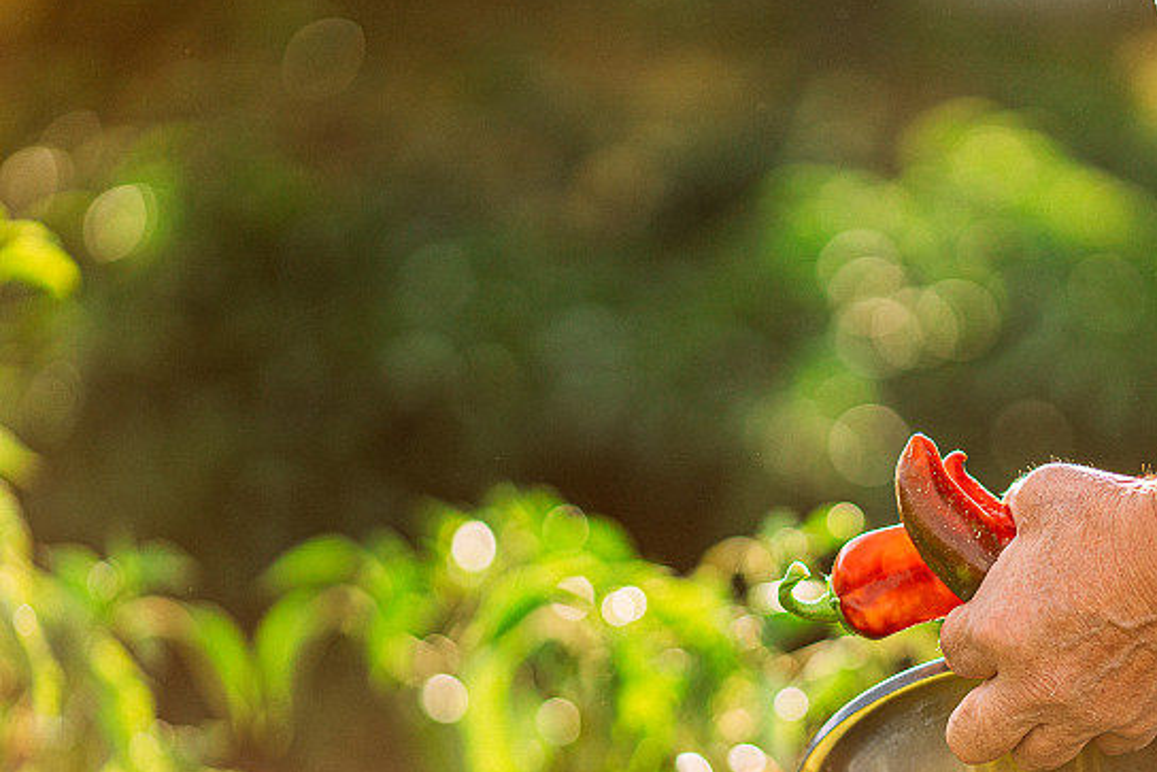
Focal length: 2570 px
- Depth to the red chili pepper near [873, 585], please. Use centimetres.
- about 118.6 cm
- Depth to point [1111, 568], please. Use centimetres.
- about 105.9 cm
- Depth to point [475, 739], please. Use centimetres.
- about 160.0 cm
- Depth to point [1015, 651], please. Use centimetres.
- about 108.3 cm
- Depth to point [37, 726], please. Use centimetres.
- about 150.4 cm
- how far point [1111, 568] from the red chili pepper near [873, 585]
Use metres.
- about 0.160 m
